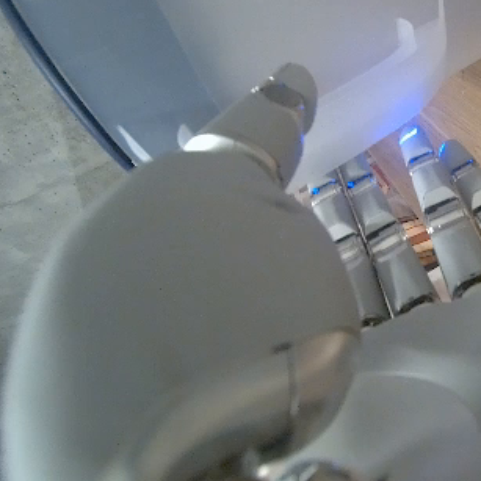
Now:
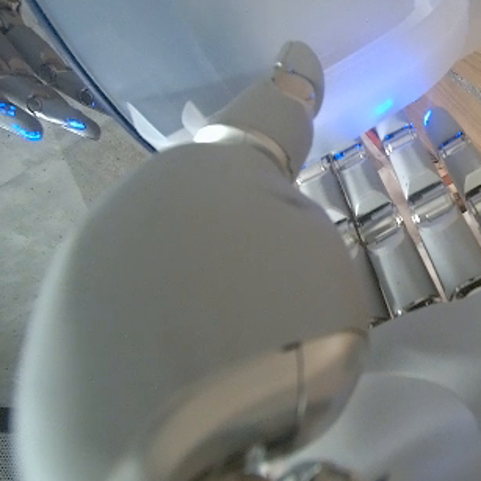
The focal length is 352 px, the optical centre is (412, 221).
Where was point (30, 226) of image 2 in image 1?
[31, 243]
